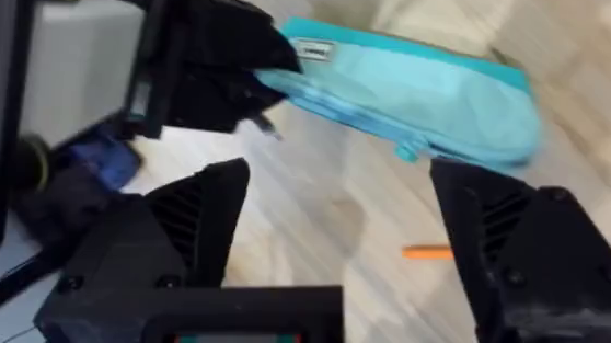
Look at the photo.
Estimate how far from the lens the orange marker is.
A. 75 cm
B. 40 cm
B

